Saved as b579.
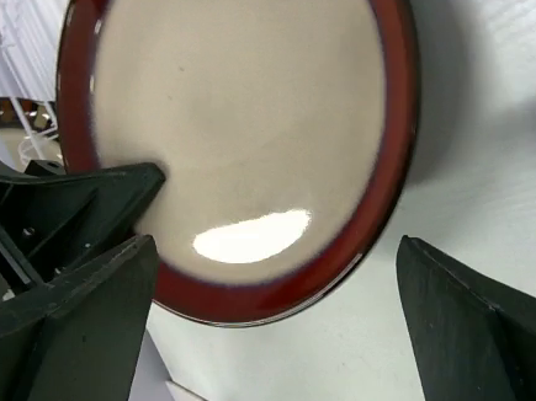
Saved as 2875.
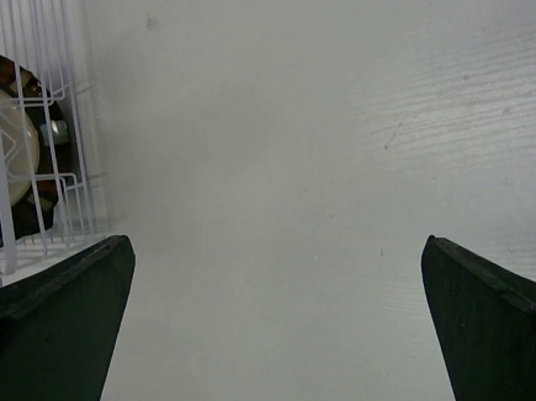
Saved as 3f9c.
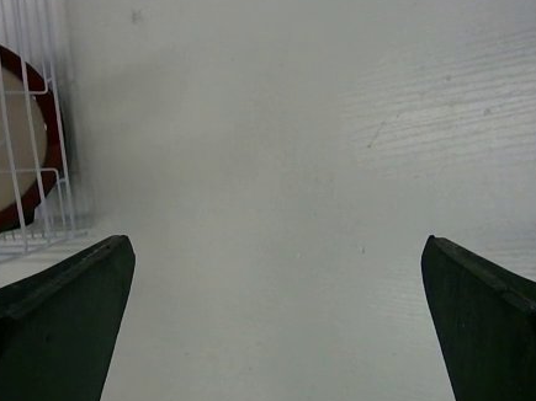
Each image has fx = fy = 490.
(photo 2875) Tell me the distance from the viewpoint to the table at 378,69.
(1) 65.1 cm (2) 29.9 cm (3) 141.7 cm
(2) 29.9 cm

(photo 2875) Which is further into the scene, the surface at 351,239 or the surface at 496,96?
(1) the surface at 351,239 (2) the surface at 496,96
(1) the surface at 351,239

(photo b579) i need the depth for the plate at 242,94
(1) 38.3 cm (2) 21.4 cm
(2) 21.4 cm

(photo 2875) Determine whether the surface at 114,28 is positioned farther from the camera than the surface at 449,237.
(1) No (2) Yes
(2) Yes

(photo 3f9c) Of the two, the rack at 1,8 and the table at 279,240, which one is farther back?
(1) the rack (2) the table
(1) the rack

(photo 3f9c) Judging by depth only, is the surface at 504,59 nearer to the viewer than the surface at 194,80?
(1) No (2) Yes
(2) Yes

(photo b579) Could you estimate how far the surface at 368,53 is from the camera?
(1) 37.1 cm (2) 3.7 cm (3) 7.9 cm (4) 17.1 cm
(4) 17.1 cm

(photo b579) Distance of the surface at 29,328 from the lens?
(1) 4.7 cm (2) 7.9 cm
(2) 7.9 cm

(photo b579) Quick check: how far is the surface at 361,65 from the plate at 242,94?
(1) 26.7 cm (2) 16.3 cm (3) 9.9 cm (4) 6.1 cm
(4) 6.1 cm

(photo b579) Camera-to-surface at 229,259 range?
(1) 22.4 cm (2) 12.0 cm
(1) 22.4 cm

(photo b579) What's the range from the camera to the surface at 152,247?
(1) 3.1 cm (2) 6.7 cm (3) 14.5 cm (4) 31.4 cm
(3) 14.5 cm

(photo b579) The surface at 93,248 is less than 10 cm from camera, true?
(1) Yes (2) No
(2) No

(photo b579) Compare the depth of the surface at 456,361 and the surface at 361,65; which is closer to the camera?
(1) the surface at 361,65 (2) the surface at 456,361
(2) the surface at 456,361

